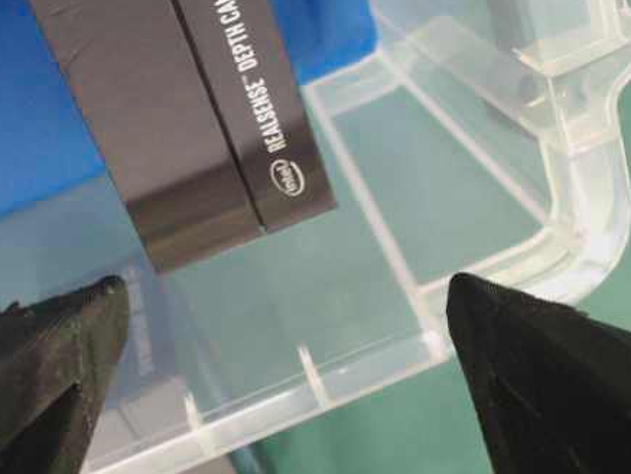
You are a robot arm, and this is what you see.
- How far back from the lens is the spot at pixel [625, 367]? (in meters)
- 0.110 m
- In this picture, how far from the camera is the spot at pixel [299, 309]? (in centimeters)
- 23.0 cm
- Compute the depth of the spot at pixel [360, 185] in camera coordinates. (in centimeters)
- 26.6 cm
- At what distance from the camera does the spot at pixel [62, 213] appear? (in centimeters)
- 33.6 cm
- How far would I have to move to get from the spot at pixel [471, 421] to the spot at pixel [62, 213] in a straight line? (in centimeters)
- 22.9 cm
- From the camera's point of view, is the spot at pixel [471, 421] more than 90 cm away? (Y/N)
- N
